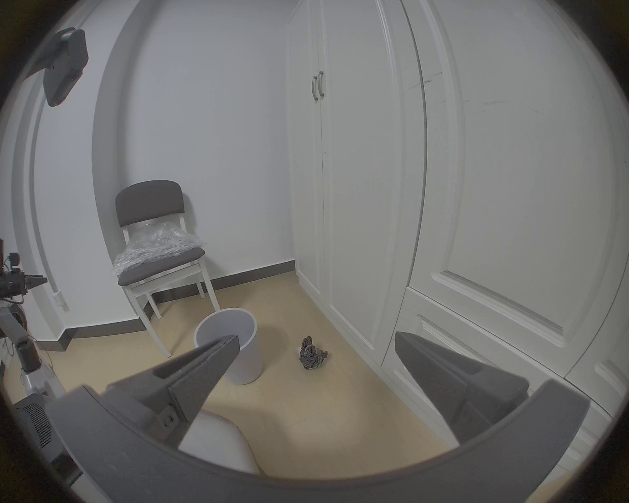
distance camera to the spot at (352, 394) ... 49.2 centimetres
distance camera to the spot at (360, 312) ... 56.8 centimetres
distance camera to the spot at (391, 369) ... 46.1 centimetres
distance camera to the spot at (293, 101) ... 66.3 centimetres
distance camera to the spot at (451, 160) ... 21.7 centimetres
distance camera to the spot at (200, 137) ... 76.8 centimetres
